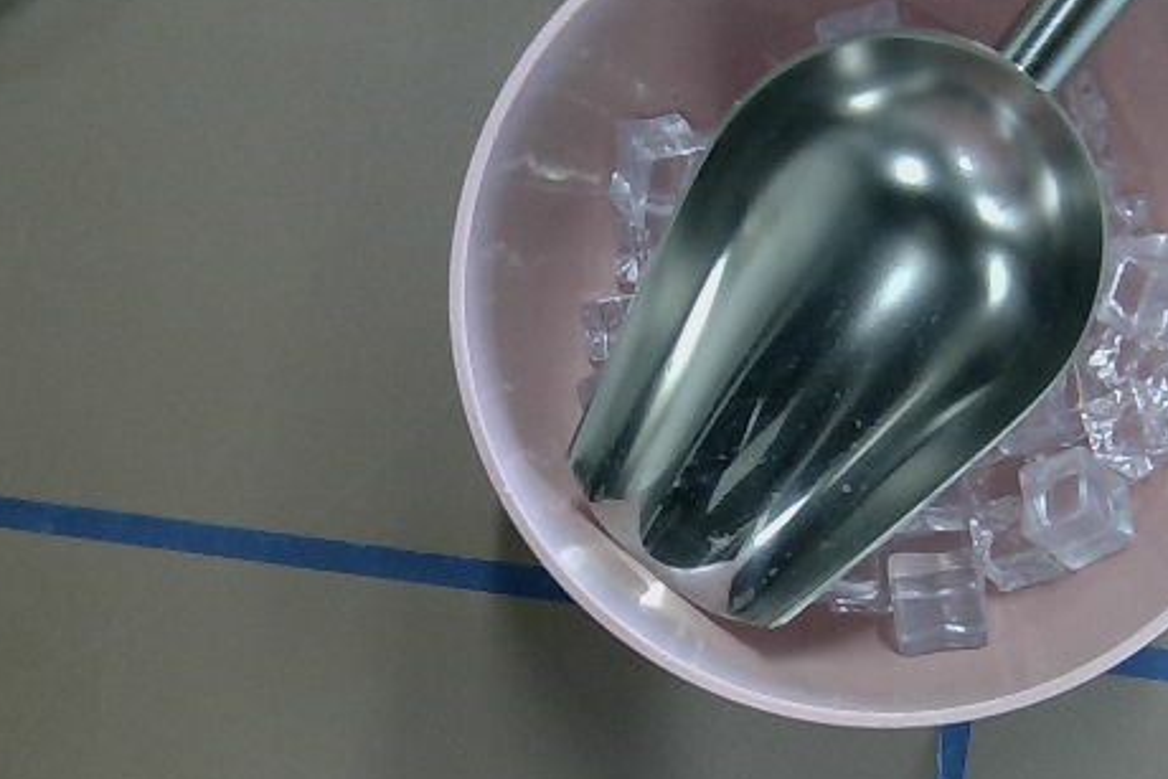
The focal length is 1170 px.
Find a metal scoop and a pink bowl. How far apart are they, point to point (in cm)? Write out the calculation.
Metal scoop: at (874, 270), depth ≈ 27.8 cm
Pink bowl: at (676, 24), depth ≈ 30.2 cm
Difference in the image plane ≈ 8.4 cm
Depth difference = 30.2 − 27.8 = 2.4 cm
Distance = √(difference in the image plane² + depth difference²) = √(8.4² + 2.4²) = 8.7 cm
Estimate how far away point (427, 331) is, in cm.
37.0
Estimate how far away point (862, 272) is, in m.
0.279
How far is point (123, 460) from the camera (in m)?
0.371
